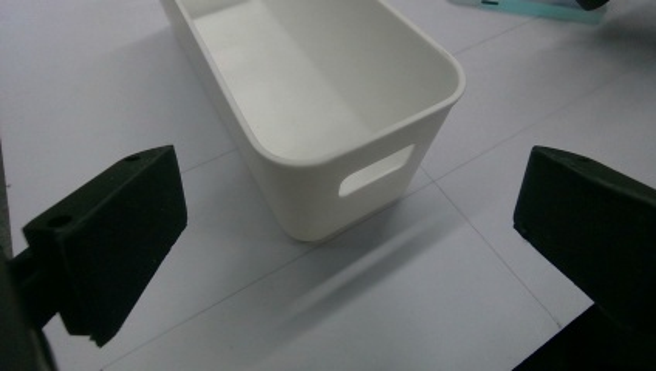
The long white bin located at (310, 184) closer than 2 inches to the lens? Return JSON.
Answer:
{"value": false}
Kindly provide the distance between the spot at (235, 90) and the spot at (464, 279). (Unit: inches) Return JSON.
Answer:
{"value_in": 8.4}
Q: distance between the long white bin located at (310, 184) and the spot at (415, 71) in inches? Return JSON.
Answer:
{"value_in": 3.4}
